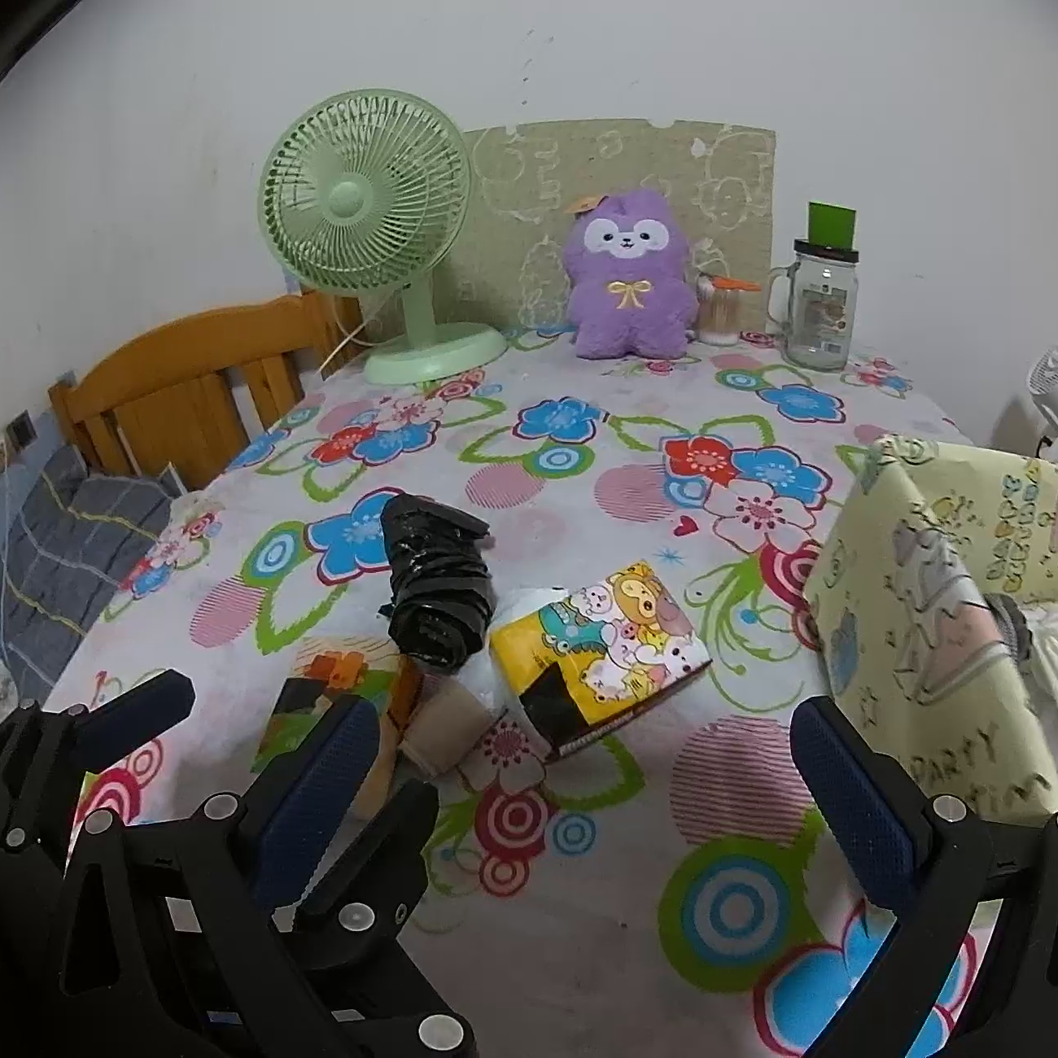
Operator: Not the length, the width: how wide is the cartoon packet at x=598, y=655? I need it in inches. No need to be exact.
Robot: 2
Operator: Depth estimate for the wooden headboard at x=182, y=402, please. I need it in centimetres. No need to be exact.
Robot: 66
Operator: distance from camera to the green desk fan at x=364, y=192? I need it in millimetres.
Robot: 315
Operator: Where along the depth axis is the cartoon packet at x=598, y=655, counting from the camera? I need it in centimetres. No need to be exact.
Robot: 18
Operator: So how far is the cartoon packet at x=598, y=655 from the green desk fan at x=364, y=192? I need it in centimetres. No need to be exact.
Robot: 42
